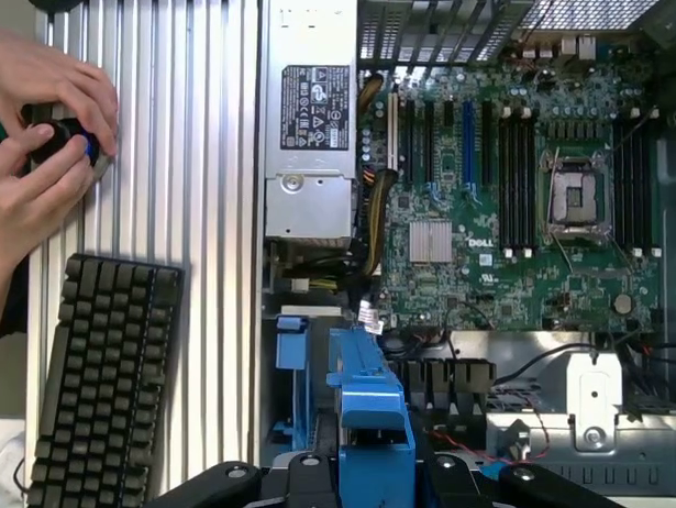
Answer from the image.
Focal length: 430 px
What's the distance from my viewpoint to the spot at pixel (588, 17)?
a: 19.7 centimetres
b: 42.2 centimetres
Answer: b: 42.2 centimetres
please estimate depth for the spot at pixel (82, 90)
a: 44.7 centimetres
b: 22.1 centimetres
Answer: a: 44.7 centimetres
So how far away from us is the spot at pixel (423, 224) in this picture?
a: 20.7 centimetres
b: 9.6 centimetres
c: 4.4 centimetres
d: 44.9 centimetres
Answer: d: 44.9 centimetres
